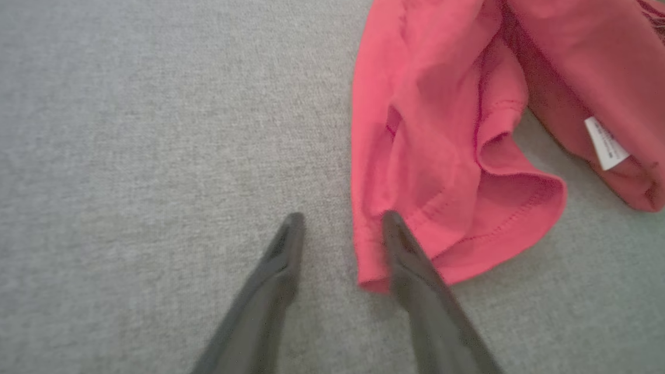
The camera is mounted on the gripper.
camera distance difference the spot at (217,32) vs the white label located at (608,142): 33 mm.
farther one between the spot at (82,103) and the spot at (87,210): The spot at (82,103).
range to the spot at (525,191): 112 mm.
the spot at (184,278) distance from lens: 88 mm.
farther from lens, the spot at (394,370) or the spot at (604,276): The spot at (604,276).
